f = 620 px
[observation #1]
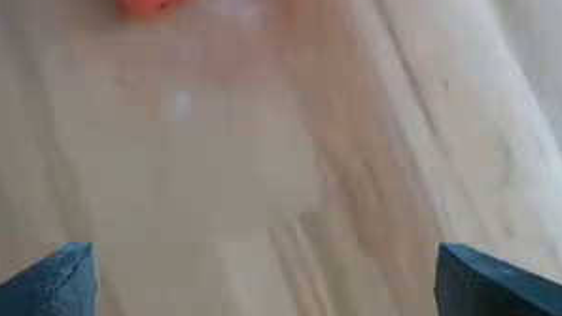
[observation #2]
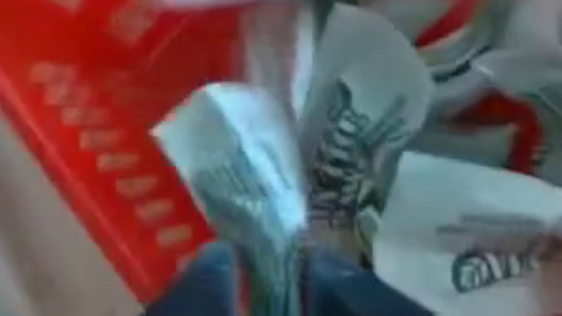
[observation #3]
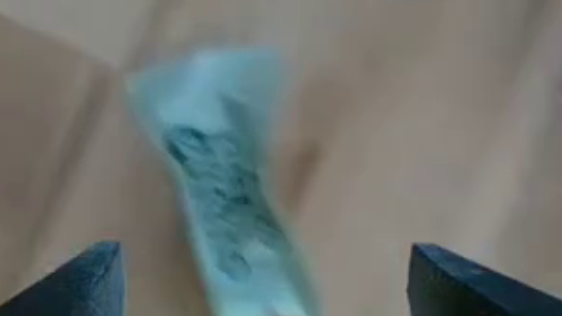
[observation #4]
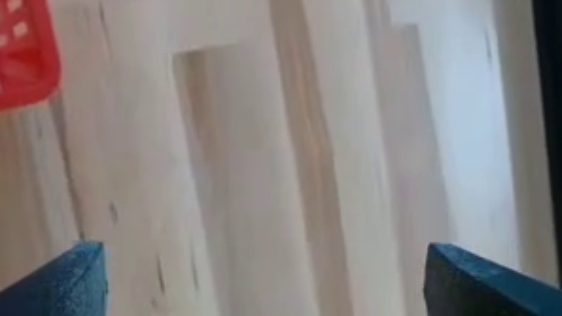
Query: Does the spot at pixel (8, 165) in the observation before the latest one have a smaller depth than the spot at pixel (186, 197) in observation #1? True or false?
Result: True.
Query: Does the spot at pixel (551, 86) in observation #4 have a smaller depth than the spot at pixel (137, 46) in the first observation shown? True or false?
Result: False.
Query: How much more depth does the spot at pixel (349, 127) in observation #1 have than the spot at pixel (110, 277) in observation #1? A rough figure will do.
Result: About 3 centimetres.
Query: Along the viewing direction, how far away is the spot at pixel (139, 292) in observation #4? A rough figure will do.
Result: About 22 centimetres.
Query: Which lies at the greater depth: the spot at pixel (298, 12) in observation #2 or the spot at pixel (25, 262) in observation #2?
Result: The spot at pixel (25, 262) in observation #2.
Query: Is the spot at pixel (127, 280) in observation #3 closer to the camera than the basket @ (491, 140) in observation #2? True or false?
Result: True.
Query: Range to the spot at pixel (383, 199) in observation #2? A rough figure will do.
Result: About 14 centimetres.
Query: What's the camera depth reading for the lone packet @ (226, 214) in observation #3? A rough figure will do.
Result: About 13 centimetres.
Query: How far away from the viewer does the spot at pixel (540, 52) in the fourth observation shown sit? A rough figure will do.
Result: About 31 centimetres.
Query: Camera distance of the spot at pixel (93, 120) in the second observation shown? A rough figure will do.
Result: About 14 centimetres.
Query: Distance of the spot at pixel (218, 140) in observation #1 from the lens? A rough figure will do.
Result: About 20 centimetres.
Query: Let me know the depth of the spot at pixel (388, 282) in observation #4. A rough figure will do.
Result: About 28 centimetres.
